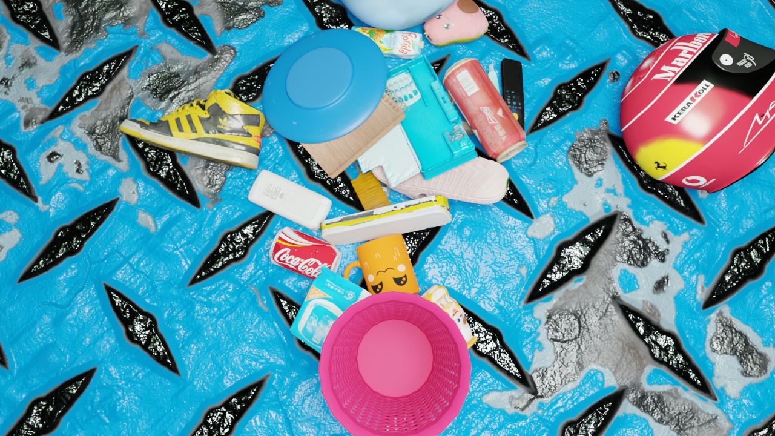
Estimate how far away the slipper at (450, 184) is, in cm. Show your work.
Edges: (372, 171), (508, 183)
Real size parallel to the image plane ≈ 22.4 cm
Size in pixels = sqrt((508 - 372)^2 + (183 - 171)^2) = 137 px
Focal length ≈ 560 px
Distance = focal length * real size / size in pixels = 560 * 22.4 / 137 = 91.6 cm
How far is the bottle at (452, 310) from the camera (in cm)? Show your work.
Edges: (429, 288), (476, 341)
Real size parallel to the image plane ≈ 11.1 cm
Size in pixels = sqrt((476 - 429)^2 + (341 - 288)^2) = 71 px
Distance = focal length * real size / size in pixels = 560 * 11.1 / 71 = 87.5 cm
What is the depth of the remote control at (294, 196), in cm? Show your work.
Edges: (253, 183), (326, 217)
Real size parallel to the image plane ≈ 13.6 cm
Size in pixels = sqrt((326 - 253)^2 + (217 - 183)^2) = 81 px
Distance = focal length * real size / size in pixels = 560 * 13.6 / 81 = 94.0 cm
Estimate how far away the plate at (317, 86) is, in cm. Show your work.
Edges: (263, 86), (385, 86)
Real size parallel to the image plane ≈ 20.3 cm
Size in pixels = 385 - 263 = 122 px
Distance = focal length * real size / size in pixels = 560 * 20.3 / 122 = 93.2 cm
